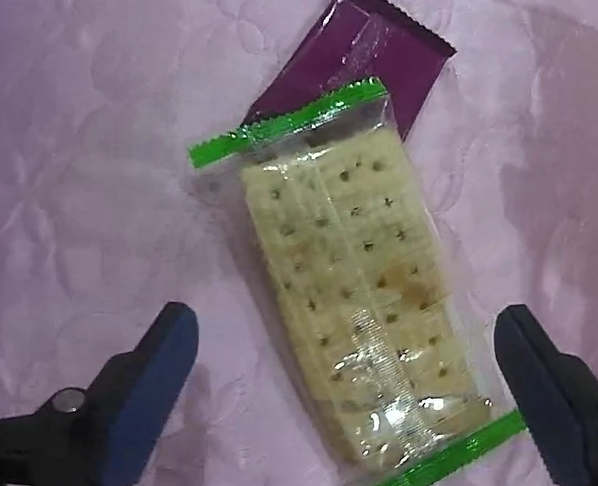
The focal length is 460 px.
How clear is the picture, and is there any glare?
Slightly soft, with glare on the clear plastic
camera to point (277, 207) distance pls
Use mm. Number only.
134
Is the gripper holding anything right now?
No, its jaws are open and empty
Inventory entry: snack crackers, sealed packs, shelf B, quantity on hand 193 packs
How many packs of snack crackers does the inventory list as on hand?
193 packs
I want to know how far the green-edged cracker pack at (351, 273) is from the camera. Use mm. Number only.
135
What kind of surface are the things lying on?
A pale pinkish-purple quilted fabric
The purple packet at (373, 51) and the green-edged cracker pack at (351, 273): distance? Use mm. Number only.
77
